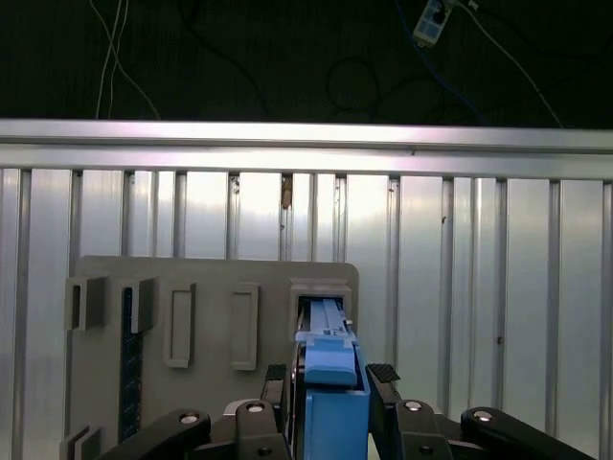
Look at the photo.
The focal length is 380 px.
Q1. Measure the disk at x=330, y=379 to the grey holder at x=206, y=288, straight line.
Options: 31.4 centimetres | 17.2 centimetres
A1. 17.2 centimetres

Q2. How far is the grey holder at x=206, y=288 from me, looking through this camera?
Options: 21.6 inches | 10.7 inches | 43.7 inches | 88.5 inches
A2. 10.7 inches

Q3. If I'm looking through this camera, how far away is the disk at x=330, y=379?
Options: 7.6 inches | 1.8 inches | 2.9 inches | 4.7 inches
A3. 4.7 inches

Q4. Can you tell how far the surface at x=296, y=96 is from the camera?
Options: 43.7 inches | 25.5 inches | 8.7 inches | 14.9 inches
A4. 43.7 inches

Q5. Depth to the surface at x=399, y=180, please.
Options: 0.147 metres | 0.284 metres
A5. 0.284 metres

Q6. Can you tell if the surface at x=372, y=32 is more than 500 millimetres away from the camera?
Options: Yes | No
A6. Yes

